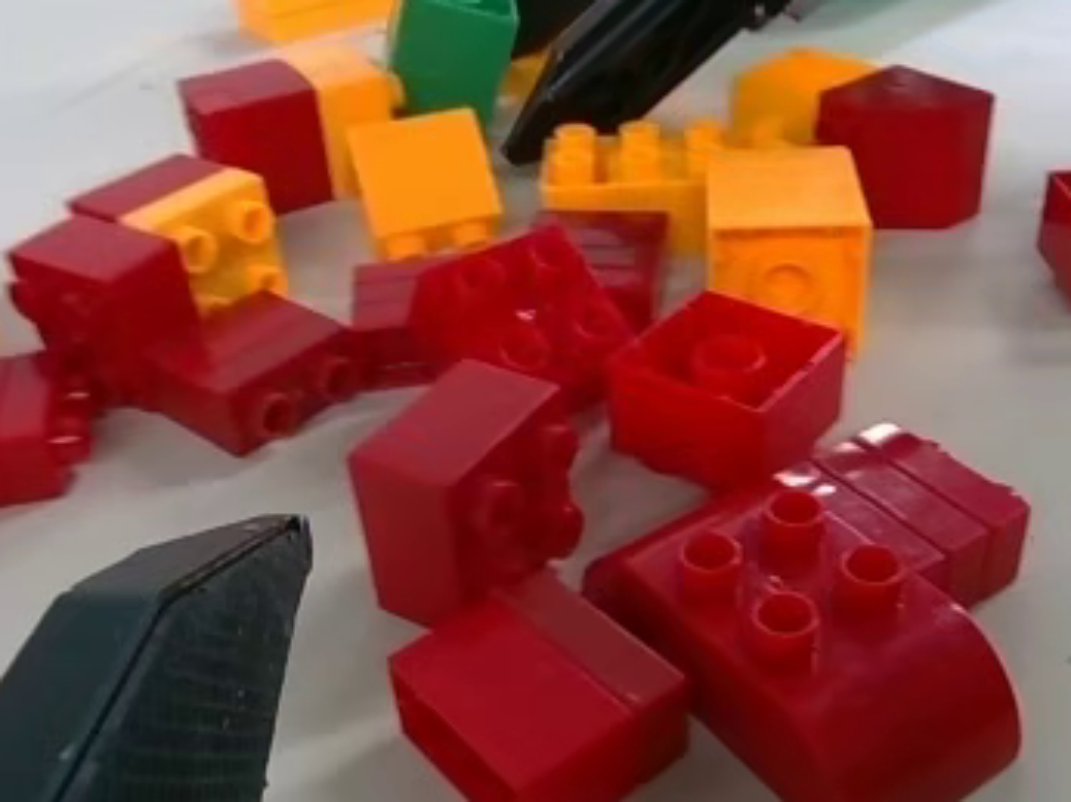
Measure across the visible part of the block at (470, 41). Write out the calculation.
Real size ~ 3.1 cm
Edge pixels: (394, 28), (513, 49)
Size in the image = sqrt((513 - 394)**2 + (49 - 28)**2) = 121 px
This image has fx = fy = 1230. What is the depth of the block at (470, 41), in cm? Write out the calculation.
Distance from the camera = focal length * real size / size in the image = 1230 * 3.1 / 121 = 31.5 cm
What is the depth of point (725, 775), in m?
0.171
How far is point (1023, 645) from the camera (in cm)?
19.0
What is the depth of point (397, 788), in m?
0.175
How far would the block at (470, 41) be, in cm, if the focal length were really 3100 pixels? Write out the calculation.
Distance from the camera = focal length * real size / size in the image = 3100 * 3.1 / 121 = 79.4 cm
